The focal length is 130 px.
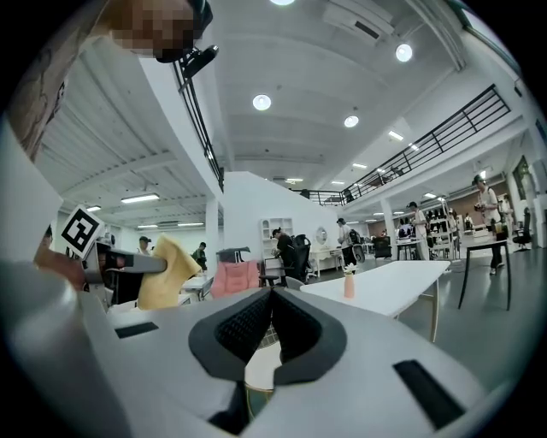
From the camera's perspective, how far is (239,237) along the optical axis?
3.599m

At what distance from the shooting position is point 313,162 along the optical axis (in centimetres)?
700.2

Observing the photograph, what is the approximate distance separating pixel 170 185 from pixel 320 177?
7.806 meters

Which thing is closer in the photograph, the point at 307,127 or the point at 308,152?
the point at 307,127

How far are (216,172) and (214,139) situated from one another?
162.3 centimetres

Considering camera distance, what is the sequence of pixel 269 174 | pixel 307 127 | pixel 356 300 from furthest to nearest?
pixel 269 174 > pixel 307 127 > pixel 356 300

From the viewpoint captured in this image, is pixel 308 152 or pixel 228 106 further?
pixel 308 152

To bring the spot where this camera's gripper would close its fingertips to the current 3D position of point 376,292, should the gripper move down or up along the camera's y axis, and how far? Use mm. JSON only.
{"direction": "down", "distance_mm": 350}

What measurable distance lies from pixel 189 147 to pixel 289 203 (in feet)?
10.399

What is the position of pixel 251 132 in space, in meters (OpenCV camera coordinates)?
(-1.010, -3.913, 4.981)

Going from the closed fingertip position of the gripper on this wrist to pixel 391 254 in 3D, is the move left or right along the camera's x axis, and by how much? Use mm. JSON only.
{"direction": "right", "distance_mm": 3330}

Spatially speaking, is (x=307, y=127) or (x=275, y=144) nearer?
(x=307, y=127)

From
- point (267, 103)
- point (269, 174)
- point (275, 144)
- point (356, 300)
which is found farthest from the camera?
point (269, 174)

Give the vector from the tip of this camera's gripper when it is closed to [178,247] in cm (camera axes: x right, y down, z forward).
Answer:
(-16.6, -0.5, 9.1)

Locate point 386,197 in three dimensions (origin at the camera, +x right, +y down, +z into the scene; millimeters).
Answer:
(4175, -880, 3859)

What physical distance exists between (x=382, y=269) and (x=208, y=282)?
2.616m

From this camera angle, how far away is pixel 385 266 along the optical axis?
39.39 inches

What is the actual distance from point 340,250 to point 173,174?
482.0cm

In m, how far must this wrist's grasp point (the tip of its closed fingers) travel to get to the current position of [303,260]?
1.542

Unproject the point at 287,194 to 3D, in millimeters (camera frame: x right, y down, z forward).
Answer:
(429, -863, 4176)

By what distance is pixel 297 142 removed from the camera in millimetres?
5788

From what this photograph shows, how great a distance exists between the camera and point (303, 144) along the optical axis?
5.883 metres

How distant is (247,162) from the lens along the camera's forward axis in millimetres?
6811

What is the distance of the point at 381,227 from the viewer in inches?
221.50

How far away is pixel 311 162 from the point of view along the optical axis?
7.061 metres

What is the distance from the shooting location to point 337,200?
6.518 meters

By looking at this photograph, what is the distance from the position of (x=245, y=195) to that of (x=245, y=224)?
3.016 feet
